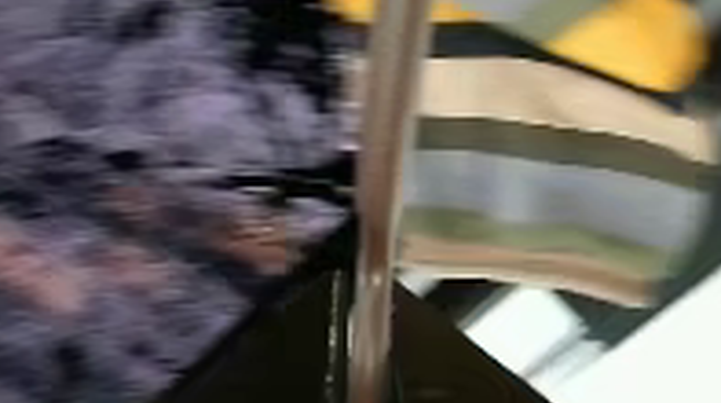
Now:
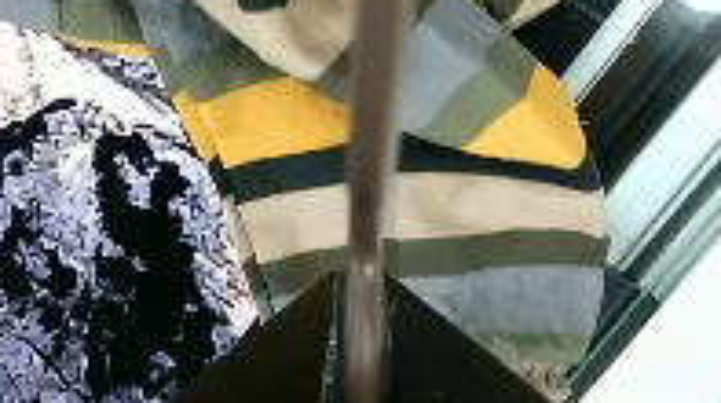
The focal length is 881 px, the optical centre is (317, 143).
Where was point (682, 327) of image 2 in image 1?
out of view
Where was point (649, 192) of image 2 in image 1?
out of view
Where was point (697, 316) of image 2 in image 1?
out of view
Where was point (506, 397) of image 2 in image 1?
on the gripper
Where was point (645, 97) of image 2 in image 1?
out of view
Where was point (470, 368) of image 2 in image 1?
on the gripper
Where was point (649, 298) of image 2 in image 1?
out of view
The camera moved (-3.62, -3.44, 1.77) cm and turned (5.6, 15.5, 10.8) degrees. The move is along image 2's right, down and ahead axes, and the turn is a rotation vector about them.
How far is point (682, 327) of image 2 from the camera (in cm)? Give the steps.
Match in image 1: out of view, so can't triangulate
Depth ≈ 32.5 cm
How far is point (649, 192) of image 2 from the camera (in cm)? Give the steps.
Match in image 1: out of view, so can't triangulate
Depth ≈ 31.8 cm
